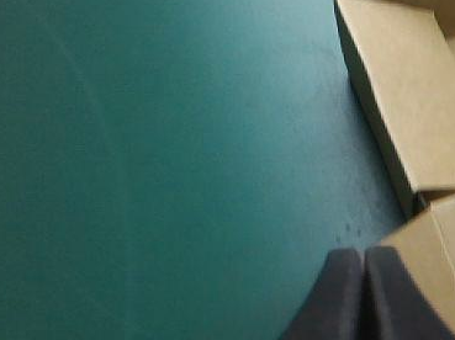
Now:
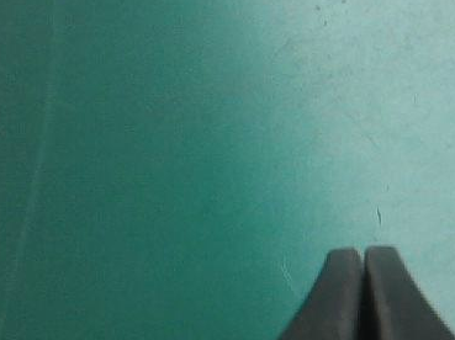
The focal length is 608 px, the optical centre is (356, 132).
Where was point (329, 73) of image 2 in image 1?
hidden
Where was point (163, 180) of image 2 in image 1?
out of view
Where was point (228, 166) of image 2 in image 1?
out of view
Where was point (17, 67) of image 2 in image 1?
[104, 299]
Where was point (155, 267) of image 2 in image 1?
out of view
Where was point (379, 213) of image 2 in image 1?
out of view
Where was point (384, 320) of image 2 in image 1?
on the gripper
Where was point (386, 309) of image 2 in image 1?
on the gripper
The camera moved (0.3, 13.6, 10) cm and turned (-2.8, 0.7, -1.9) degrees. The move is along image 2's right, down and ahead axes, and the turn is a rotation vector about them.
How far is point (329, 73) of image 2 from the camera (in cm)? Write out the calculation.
Match in image 1: hidden, so can't triangulate
Depth by eye ≈ 35.4 cm
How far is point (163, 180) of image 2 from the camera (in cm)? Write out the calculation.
Match in image 1: out of view, so can't triangulate
Depth by eye ≈ 32.9 cm
